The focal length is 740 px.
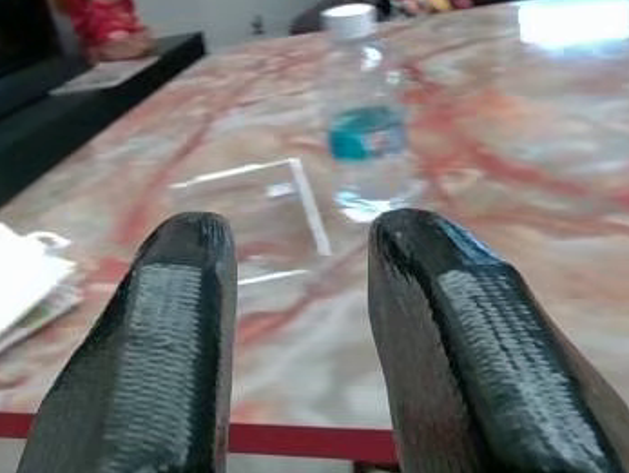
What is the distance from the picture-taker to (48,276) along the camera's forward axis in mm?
441

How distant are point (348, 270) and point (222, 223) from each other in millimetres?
339

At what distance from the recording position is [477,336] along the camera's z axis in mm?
67

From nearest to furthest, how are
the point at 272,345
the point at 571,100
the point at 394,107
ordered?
the point at 272,345
the point at 394,107
the point at 571,100

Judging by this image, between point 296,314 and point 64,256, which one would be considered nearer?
point 296,314

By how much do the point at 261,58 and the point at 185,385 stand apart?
3.181 feet

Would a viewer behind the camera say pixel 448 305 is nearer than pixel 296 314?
Yes

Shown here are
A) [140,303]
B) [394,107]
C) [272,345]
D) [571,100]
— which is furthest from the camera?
[571,100]

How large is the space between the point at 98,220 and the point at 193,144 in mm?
169

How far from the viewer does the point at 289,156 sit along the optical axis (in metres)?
0.618

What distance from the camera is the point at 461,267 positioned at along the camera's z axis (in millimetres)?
76

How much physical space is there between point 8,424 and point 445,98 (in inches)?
18.92

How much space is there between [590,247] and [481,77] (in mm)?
364

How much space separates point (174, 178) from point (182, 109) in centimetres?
22.9

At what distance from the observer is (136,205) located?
0.581 meters

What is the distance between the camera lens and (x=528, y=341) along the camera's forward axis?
0.066 meters

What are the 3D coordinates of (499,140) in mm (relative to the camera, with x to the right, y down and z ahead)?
(139, -74, 570)

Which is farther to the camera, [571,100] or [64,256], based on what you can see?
[571,100]

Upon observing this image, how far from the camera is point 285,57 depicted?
98.0cm

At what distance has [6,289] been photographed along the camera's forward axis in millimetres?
444

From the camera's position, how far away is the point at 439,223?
87mm

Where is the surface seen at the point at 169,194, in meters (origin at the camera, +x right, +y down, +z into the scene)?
(-0.116, -0.034, 0.587)

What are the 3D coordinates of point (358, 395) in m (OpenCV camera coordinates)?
(0.018, 0.068, 0.329)
